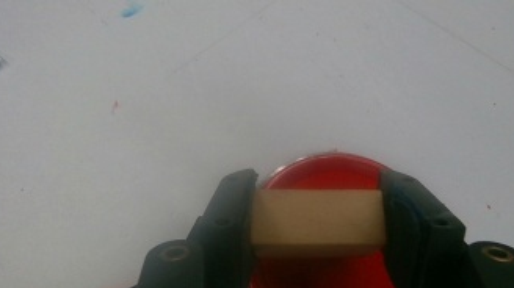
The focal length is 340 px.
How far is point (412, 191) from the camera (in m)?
0.084
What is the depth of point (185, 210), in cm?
13.7
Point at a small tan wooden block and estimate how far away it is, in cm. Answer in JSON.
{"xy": [318, 224], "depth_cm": 8.7}
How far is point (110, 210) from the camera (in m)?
0.134
